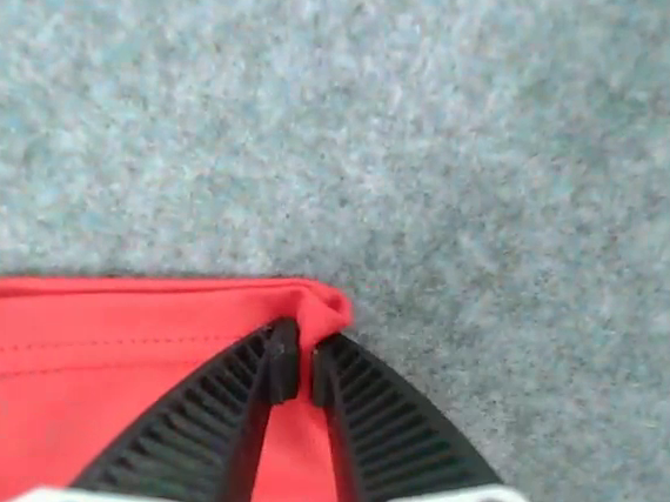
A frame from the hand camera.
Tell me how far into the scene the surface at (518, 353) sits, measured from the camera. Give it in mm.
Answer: Around 132 millimeters.
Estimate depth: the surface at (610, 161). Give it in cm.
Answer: Around 12.2 centimeters.
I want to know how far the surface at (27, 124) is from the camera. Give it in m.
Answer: Around 0.113 meters.
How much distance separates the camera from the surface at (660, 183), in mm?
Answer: Around 124 millimeters.
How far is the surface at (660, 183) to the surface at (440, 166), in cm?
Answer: Around 5.1 centimeters.
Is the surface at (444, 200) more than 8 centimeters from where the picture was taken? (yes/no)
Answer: Yes.
